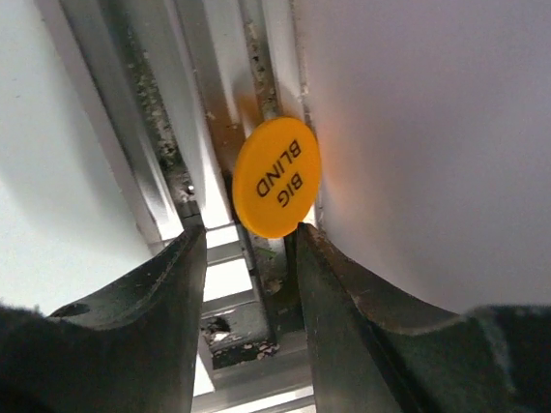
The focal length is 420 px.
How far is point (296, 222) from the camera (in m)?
0.168
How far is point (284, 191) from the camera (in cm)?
16.3
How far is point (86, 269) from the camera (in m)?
0.136
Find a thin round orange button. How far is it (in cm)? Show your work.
Pixel: (275, 186)
Edge pixels: (267, 237), (286, 117)
Span in the image = sqrt((286 - 267)^2 + (237 - 117)^2) = 121 px
True span ≈ 4.7 cm
Distance = focal length * true span / span in the image = 420 * 4.7 / 121 = 16.3 cm
